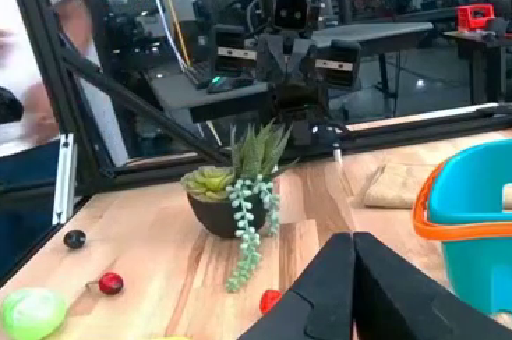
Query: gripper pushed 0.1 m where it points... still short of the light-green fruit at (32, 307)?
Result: Yes
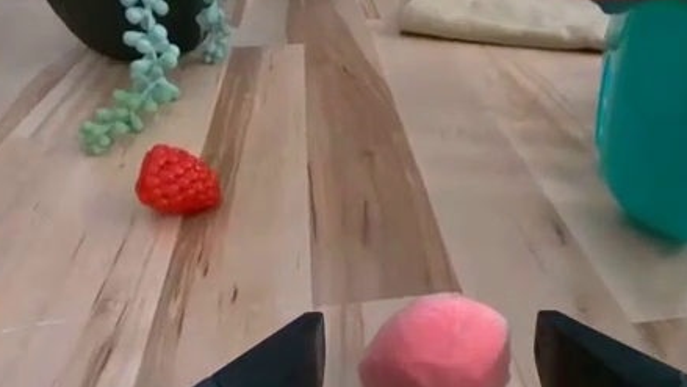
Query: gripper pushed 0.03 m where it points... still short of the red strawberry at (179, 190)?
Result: Yes
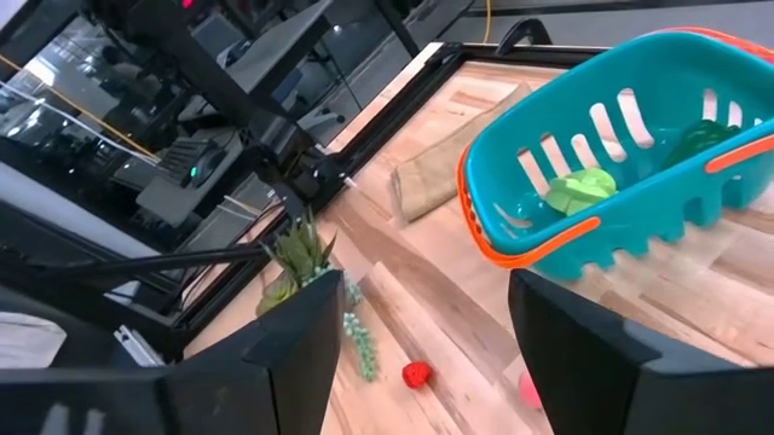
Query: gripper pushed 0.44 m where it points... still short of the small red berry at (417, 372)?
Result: No
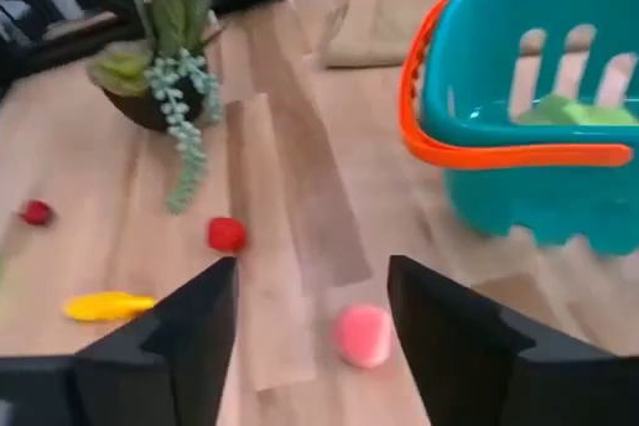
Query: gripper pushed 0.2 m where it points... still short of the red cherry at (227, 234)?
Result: No
